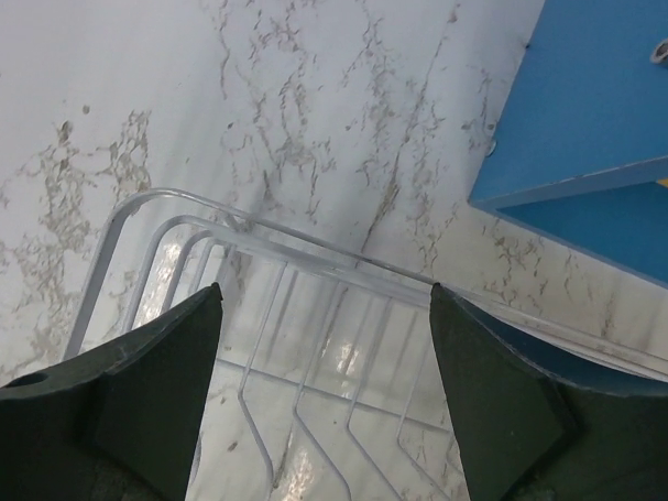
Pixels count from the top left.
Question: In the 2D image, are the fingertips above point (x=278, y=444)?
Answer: yes

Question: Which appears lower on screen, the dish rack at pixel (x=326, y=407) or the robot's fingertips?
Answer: the dish rack at pixel (x=326, y=407)

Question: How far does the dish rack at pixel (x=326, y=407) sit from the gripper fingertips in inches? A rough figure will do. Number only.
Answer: 5

